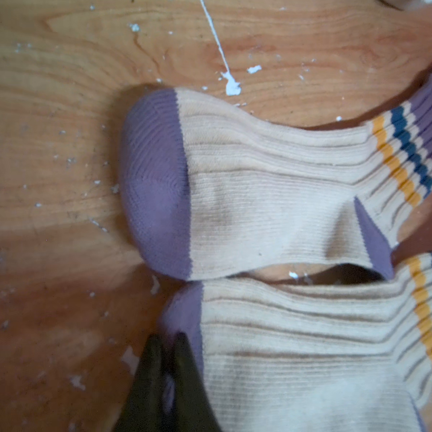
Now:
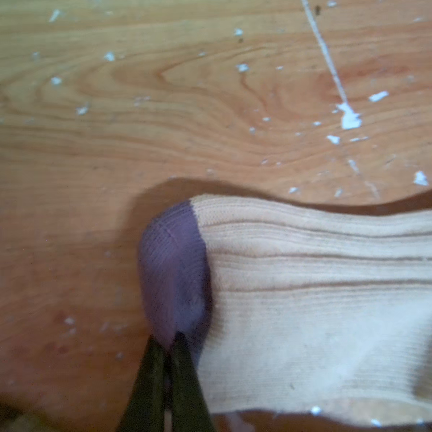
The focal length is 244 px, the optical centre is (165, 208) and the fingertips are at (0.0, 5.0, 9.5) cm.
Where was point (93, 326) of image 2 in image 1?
out of view
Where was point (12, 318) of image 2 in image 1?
out of view
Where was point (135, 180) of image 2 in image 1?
[18, 134]
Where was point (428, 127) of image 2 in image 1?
[291, 99]
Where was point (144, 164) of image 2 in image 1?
[29, 117]
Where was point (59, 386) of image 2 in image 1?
out of view
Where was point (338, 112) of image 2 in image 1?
[223, 80]
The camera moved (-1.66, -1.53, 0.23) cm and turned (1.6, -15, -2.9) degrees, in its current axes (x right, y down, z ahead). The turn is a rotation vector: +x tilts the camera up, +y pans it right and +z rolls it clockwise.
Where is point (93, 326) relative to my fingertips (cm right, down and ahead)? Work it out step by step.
In image 1: out of view, so can't triangulate
Estimated depth ~ 9.7 cm
Right of the camera ~ -2.9 cm
Down from the camera ~ 4.4 cm
From the fingertips = (right, down, depth) - fingertips = (-2.9, 4.4, 9.7) - (0.0, 5.0, 9.5) = (-2.9, -0.6, 0.2) cm
If I closed now, would that point be between the fingertips? maybe
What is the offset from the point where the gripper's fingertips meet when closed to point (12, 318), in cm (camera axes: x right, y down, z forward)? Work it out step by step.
In image 1: out of view, so can't triangulate
Estimated depth ~ 9.5 cm
Right of the camera ~ -6.0 cm
Down from the camera ~ 4.0 cm
From the fingertips = (right, down, depth) - fingertips = (-6.0, 4.0, 9.5) - (0.0, 5.0, 9.5) = (-6.0, -1.0, 0.0) cm
If I closed now, would that point be between the fingertips? no
